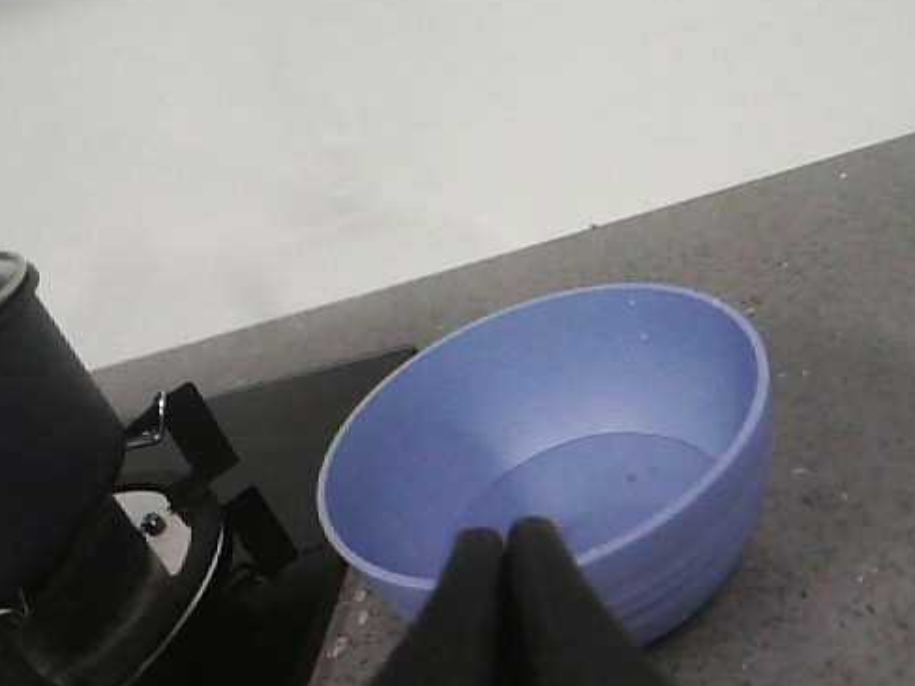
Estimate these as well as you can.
Compared with the fingertips, the light blue bowl @ (600, 409) sits off to the side by 38 mm right.
The forward offset of the light blue bowl @ (600, 409) from the gripper's fingertips along the gripper's axis is 226 mm.
